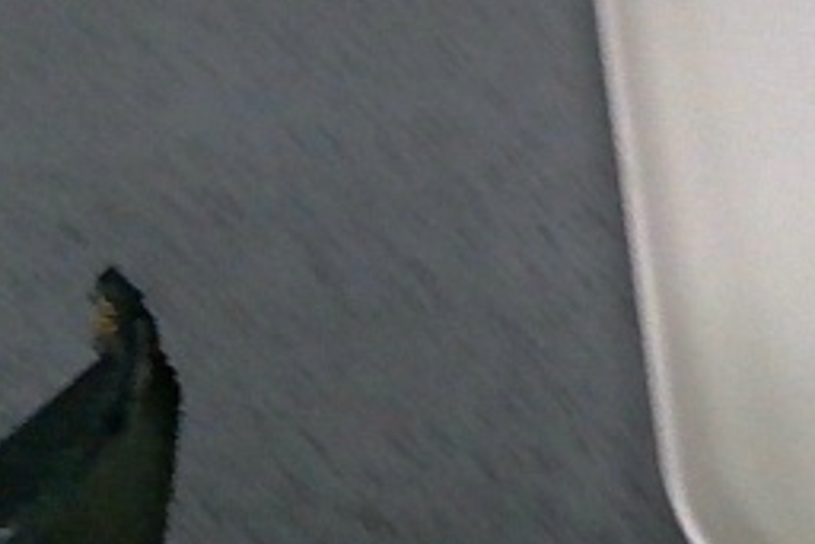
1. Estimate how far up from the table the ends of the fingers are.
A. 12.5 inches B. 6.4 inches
B
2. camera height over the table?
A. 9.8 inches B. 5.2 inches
A
